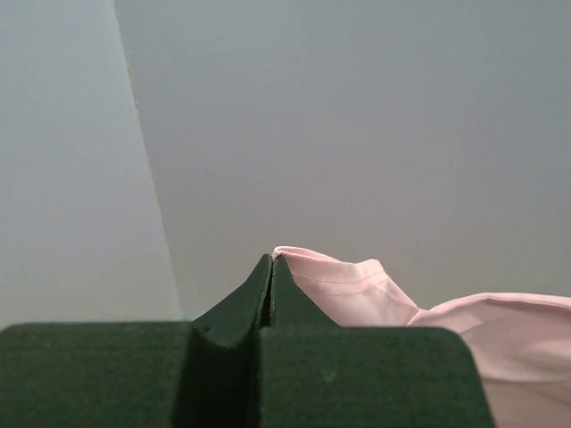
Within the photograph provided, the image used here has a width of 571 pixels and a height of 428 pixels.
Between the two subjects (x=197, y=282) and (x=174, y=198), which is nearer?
(x=174, y=198)

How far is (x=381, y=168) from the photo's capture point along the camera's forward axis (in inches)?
22.89

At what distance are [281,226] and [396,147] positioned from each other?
251mm

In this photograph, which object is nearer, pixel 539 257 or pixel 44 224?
pixel 44 224

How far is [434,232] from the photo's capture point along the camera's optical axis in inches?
25.22

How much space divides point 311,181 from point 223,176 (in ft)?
0.51

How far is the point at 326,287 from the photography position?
15.8 cm

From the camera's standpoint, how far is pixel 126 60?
0.51 m

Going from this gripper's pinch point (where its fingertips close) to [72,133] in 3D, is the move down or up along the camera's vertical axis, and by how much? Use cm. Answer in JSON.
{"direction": "up", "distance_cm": 11.9}

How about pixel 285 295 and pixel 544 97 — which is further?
pixel 544 97

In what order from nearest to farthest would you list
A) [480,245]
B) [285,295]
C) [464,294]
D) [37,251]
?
[285,295] < [37,251] < [480,245] < [464,294]

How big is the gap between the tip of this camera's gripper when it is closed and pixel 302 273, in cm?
1.5

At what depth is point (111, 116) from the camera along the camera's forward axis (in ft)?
1.59

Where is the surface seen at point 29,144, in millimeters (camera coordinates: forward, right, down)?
(346, -258, -73)

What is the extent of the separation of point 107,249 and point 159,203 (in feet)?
0.59

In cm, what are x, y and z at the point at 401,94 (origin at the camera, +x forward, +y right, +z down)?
(51.4, 16.8, -18.4)

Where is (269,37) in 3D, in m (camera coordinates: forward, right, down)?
(0.488, -0.025, -0.253)

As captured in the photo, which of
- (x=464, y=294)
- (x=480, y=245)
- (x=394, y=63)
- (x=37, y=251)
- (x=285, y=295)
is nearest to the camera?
(x=285, y=295)

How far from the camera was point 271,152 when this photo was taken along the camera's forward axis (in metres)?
0.58

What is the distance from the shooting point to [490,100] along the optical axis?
508 mm

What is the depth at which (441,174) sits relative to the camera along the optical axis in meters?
0.58

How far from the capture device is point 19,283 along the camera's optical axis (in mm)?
340

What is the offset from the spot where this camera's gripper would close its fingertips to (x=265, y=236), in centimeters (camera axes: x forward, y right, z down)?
(53.1, -3.7, 1.7)

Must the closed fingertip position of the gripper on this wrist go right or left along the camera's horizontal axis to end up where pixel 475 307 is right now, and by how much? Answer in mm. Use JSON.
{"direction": "right", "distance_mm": 94}

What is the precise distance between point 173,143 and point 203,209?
0.14 m

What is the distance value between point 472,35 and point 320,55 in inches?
8.05
